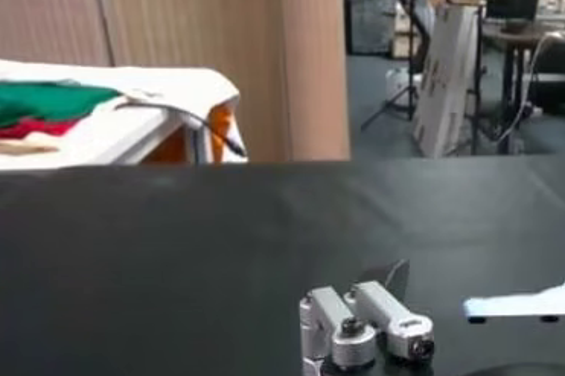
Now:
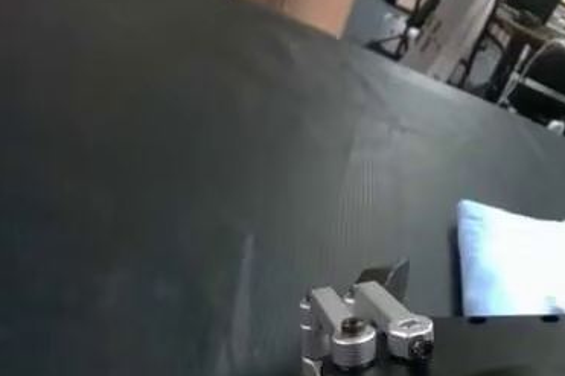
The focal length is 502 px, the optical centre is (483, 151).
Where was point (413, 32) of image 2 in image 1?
[417, 79]
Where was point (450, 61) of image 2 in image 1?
[459, 95]
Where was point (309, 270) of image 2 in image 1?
out of view
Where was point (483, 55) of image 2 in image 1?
[487, 74]
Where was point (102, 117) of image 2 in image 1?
[142, 365]
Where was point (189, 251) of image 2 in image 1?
out of view
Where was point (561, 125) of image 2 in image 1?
out of view
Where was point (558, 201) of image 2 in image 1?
out of view
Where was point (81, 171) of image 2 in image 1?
out of view
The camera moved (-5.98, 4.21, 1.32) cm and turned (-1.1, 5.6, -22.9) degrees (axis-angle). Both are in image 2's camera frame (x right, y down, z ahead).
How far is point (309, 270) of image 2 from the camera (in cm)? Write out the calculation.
Match in image 1: out of view, so can't triangulate
Depth by eye ≈ 22.1 cm
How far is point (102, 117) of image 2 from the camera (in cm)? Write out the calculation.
Match in image 1: (142, 365)
Lens distortion: small
Corrected for the turn = (142, 365) rotated by (1.1, -5.6, 22.9) degrees = (7, 200)
Parallax in x = 7 − 102 = -95 px
Pixels from centre = 7 − 483 = -476 px
Depth = (focal length × move right − pixels from centre × move ahead) / parallax = (502 × (-5.98) − (-476) × 1.32) / (-95) = (-3001.96 − (-628.32)) / (-95) = -2373.64 / (-95) = 25.0 cm
